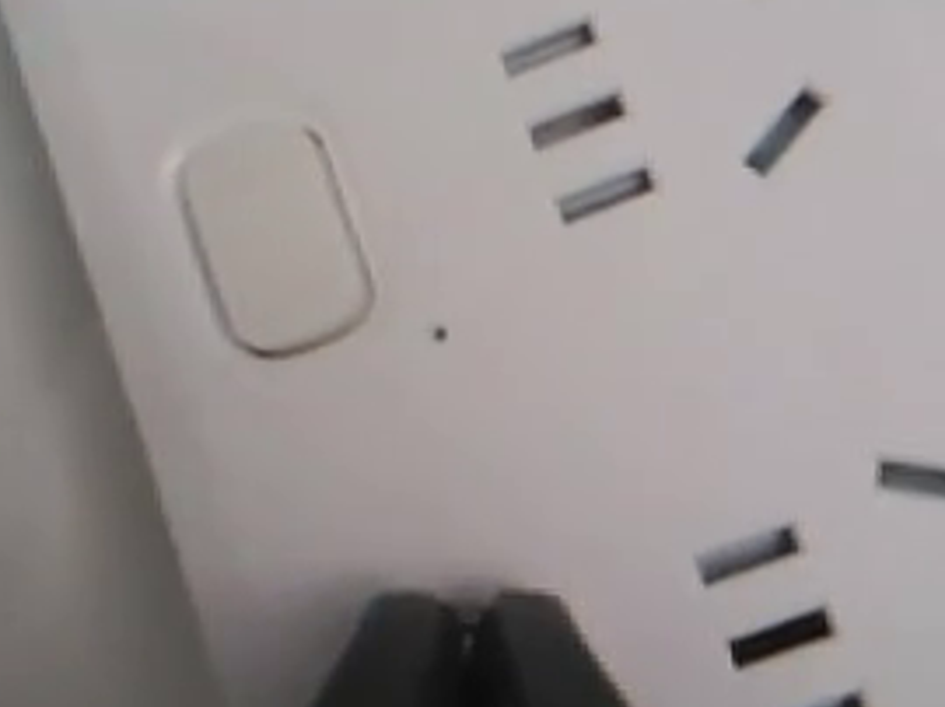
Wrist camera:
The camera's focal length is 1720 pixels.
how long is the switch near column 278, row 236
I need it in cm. 1.9
